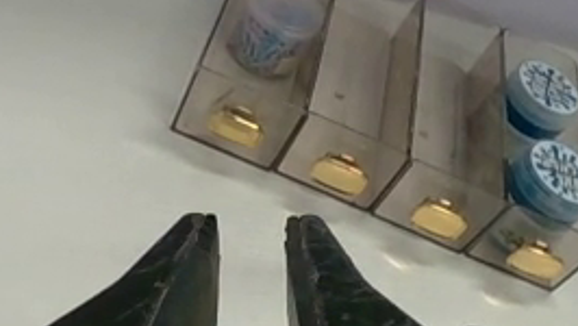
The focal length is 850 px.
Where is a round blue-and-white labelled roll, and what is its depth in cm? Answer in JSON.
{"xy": [544, 96], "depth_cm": 68.1}
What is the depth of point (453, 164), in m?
0.701
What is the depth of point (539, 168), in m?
0.618
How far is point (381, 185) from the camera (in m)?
0.602
